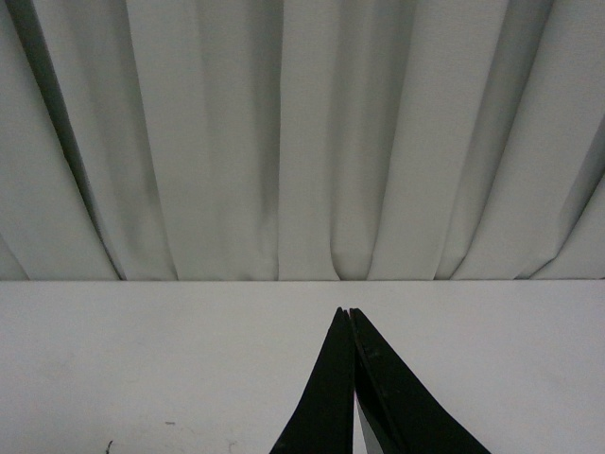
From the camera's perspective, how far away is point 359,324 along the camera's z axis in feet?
0.293

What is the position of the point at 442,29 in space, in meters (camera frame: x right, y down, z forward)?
(0.124, -0.179, 0.330)

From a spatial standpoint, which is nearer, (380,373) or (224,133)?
(380,373)

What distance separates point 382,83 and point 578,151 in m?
0.220

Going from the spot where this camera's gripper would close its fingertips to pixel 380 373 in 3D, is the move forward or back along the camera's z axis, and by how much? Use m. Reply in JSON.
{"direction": "back", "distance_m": 0.027}

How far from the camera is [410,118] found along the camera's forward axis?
37.8cm

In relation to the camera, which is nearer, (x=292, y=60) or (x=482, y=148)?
(x=292, y=60)

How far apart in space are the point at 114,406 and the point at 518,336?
46.9cm

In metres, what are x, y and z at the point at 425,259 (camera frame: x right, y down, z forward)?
(0.166, 0.038, 0.507)

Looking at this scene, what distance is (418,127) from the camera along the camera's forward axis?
0.383 meters

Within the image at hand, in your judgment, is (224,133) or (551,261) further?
(551,261)

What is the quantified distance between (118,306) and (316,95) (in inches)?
14.70

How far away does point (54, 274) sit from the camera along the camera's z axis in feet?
1.756

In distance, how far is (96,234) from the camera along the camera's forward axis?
49.9 centimetres

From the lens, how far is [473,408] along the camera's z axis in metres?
0.381

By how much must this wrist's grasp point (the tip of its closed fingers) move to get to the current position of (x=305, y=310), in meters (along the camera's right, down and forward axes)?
(-0.004, 0.082, 0.398)

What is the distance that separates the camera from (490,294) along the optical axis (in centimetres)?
52.8

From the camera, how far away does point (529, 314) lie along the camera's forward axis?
496 millimetres

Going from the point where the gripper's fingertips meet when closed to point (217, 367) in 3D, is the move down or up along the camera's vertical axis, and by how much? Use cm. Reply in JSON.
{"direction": "down", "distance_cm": 13.0}

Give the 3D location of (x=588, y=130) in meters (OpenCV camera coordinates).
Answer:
(0.290, -0.103, 0.378)

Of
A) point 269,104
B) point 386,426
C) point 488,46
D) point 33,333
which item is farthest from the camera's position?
point 33,333

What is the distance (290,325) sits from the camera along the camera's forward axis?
47.5 cm

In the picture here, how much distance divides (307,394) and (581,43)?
41.6cm

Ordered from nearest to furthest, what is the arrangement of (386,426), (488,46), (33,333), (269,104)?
(386,426), (488,46), (269,104), (33,333)

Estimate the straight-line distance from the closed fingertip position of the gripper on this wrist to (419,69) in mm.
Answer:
322

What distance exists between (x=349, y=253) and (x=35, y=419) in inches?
15.37

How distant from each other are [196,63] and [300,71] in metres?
0.097
